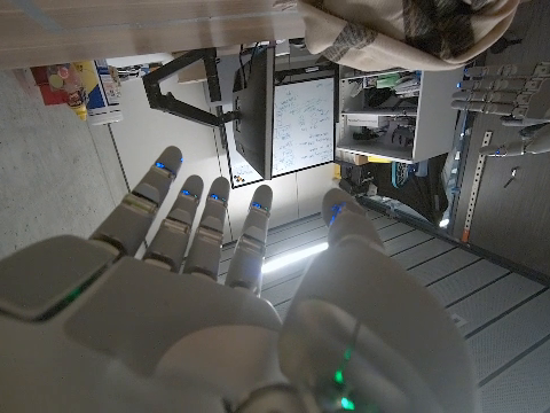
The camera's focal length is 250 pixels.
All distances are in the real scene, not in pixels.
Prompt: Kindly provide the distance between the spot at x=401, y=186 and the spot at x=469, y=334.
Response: 4.8 feet

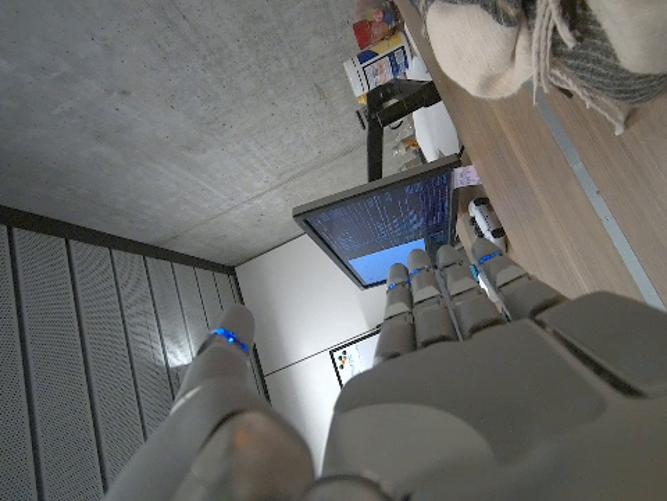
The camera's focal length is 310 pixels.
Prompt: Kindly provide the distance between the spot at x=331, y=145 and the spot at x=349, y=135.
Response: 0.4 feet

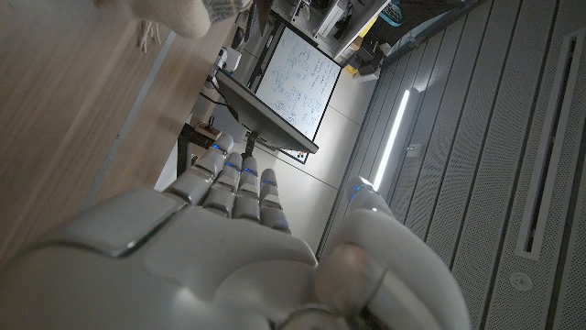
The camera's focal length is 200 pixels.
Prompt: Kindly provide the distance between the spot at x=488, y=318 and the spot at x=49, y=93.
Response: 5.3 feet

